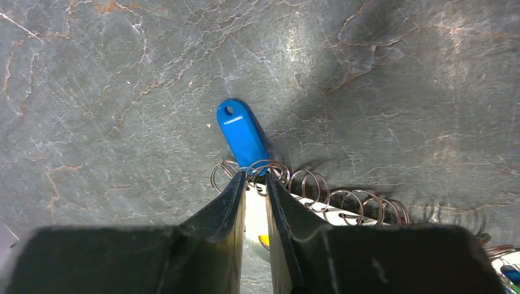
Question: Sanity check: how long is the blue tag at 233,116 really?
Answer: 3.9 centimetres

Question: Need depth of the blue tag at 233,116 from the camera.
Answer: 14.9 centimetres

